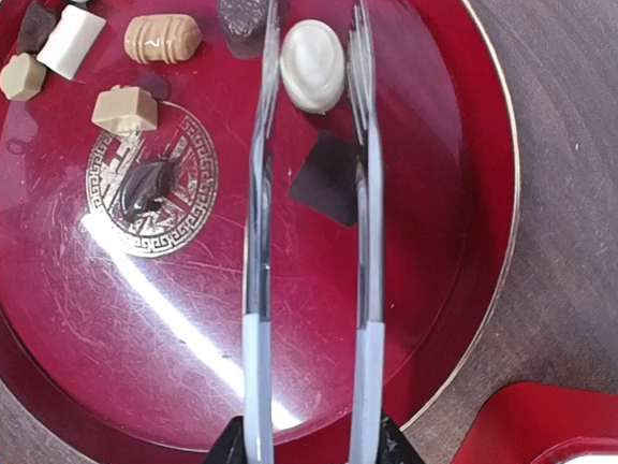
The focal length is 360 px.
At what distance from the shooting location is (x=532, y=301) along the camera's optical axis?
14.4 cm

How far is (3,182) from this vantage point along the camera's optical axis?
0.158m

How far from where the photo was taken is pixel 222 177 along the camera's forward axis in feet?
0.485

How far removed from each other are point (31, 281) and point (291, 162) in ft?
0.521

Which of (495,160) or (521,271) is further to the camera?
(521,271)

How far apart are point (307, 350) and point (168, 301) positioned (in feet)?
0.216

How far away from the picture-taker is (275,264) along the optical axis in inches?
5.88

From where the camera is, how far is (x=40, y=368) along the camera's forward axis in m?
0.165

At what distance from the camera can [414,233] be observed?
0.471ft

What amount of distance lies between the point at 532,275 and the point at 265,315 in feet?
0.423

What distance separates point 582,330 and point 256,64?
199 mm

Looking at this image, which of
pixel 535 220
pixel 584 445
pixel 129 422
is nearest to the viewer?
pixel 584 445

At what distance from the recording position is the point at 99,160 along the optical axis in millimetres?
151

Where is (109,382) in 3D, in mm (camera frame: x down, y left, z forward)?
(80, 106, 162)

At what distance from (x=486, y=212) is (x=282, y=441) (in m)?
0.139

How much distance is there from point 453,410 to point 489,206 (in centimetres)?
9.9

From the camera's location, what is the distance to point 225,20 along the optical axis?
0.412ft

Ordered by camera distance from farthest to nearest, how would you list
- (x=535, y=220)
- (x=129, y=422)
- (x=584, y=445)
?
(x=129, y=422), (x=535, y=220), (x=584, y=445)

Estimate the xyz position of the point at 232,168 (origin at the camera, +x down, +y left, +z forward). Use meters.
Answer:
(-0.026, 0.032, 0.147)

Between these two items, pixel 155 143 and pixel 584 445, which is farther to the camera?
pixel 155 143

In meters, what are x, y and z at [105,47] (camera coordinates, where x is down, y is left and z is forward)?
(-0.093, 0.102, 0.147)

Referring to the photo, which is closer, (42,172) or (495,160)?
(495,160)

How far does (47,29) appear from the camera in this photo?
0.424 feet
